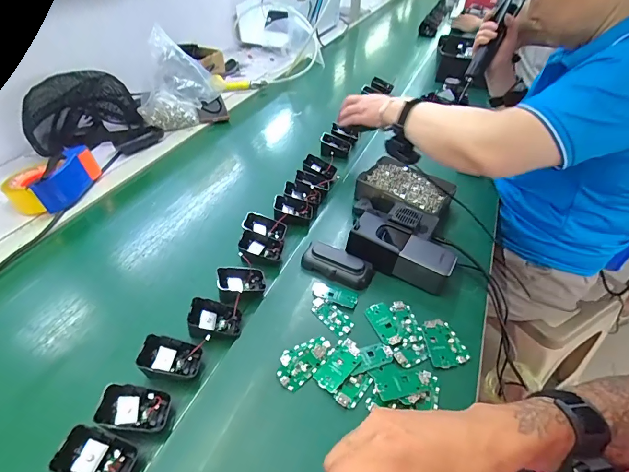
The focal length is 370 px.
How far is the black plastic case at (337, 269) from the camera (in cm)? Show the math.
Endpoints: (304, 252), (371, 279)
True size ≈ 11.0 cm
Size in pixels = sqrt((371 - 304)^2 + (279 - 252)^2) = 72 px
Distance = focal length * true size / size in pixels = 370 * 11.0 / 72 = 56.5 cm
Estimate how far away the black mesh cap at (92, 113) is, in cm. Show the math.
Endpoints: (23, 133), (163, 130)
True size ≈ 31.5 cm
Size in pixels = sqrt((163 - 23)^2 + (133 - 130)^2) = 140 px
Distance = focal length * true size / size in pixels = 370 * 31.5 / 140 = 83.2 cm
